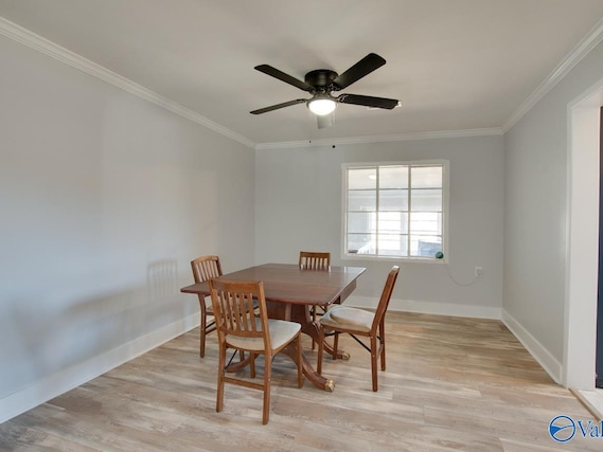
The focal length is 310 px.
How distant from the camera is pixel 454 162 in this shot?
3.97 meters

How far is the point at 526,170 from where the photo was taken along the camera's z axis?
304 cm

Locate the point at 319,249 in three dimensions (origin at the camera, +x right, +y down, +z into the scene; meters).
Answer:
(0.28, 0.35, 4.57)

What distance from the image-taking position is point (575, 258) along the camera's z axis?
2.13 metres

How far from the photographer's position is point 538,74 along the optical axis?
7.86 ft

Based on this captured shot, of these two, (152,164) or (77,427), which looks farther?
(152,164)

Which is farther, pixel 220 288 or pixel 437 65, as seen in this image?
pixel 437 65

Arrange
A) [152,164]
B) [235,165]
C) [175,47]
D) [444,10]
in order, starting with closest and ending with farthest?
[444,10] → [175,47] → [152,164] → [235,165]

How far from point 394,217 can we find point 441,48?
249 cm

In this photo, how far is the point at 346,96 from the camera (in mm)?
2222

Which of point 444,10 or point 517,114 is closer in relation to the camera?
point 444,10

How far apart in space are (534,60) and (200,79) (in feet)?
8.59

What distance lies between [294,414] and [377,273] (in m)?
2.64

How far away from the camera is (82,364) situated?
7.92 feet

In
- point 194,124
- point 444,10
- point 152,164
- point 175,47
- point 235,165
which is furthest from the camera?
point 235,165

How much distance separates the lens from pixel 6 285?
6.51 ft

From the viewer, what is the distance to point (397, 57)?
2.21 meters

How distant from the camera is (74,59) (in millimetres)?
2317

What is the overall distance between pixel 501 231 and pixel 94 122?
4480mm

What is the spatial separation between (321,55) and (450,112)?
73.4 inches

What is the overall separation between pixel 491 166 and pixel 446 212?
2.54 ft

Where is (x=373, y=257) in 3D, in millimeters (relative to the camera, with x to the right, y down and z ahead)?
(1028, 452, 4316)

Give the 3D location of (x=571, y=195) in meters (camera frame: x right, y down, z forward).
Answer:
(1.96, -0.22, 2.15)
